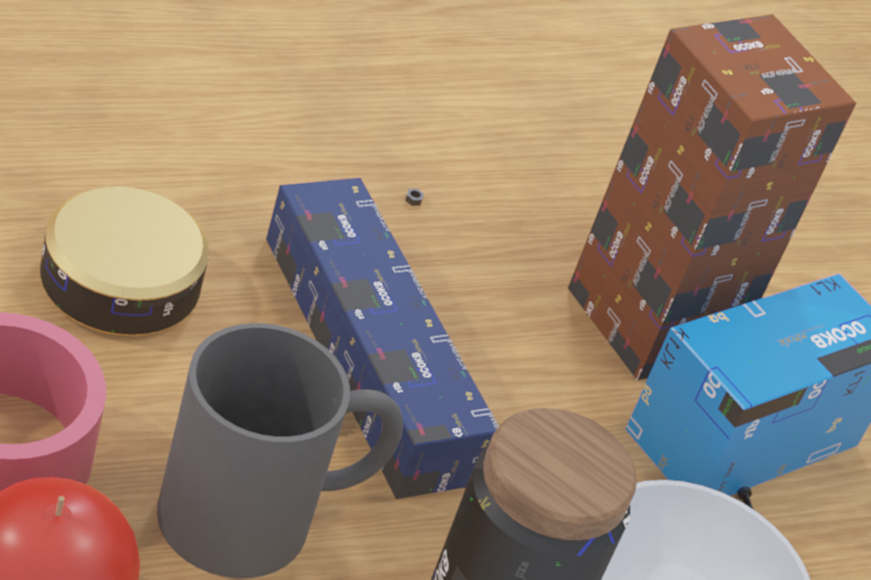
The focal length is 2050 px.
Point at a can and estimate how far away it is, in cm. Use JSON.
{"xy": [123, 261], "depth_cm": 105.3}
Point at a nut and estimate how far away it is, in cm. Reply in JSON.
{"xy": [415, 198], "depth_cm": 119.4}
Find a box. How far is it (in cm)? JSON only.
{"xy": [380, 331], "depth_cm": 105.2}
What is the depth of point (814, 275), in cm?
124.1
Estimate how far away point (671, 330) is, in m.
1.052
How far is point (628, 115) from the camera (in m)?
1.315
